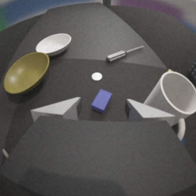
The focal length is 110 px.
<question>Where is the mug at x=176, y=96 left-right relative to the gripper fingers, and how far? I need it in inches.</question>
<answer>5.8in to the right.</answer>
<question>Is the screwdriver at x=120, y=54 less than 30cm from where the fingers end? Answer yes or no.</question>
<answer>Yes.</answer>
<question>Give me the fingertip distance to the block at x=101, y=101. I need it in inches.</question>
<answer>2.1in.</answer>
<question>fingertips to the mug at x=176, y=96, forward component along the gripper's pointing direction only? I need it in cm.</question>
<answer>4.0cm.</answer>
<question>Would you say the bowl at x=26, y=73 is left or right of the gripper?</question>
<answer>Left.</answer>
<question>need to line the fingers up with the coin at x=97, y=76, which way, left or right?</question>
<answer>Left.</answer>
